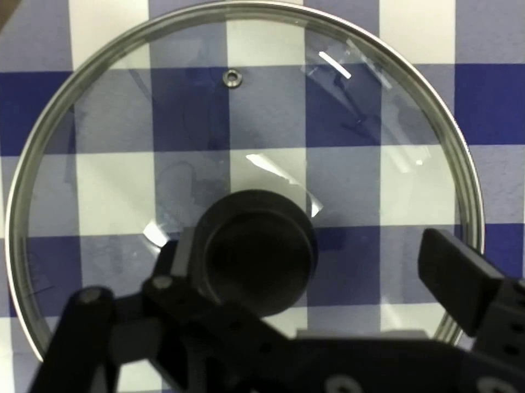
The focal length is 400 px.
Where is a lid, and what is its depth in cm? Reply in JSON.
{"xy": [245, 96], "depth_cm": 21.5}
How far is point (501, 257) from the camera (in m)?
0.23
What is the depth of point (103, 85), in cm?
21.2
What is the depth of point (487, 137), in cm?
22.1
